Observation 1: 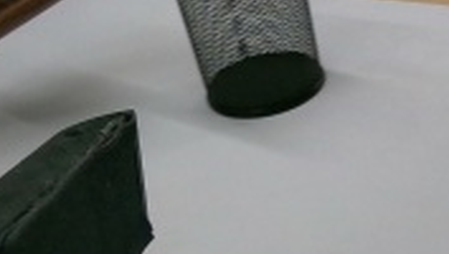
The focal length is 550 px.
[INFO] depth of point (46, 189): 7.5cm
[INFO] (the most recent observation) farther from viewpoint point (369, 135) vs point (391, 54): Point (391, 54)
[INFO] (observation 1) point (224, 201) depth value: 28.7cm
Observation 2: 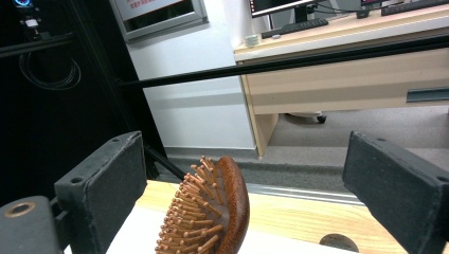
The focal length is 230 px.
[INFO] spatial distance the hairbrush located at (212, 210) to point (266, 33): 144.2cm
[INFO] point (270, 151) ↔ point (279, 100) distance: 42.4cm
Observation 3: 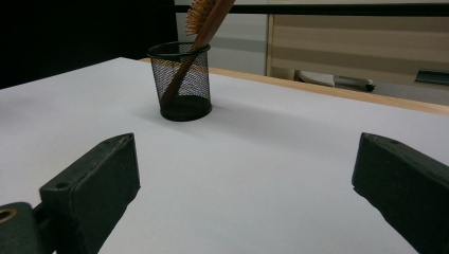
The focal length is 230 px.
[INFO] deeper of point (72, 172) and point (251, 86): Point (251, 86)
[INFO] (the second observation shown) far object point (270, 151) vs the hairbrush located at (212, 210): Point (270, 151)
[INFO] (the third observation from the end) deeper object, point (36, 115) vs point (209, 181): Point (36, 115)
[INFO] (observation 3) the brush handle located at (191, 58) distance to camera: 30.0cm
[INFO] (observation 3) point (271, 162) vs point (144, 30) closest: Point (271, 162)
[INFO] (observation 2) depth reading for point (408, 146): 133.8cm
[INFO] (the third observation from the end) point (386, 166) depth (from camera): 27.3cm
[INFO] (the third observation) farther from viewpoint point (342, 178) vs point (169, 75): Point (169, 75)
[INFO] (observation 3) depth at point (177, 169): 24.7cm
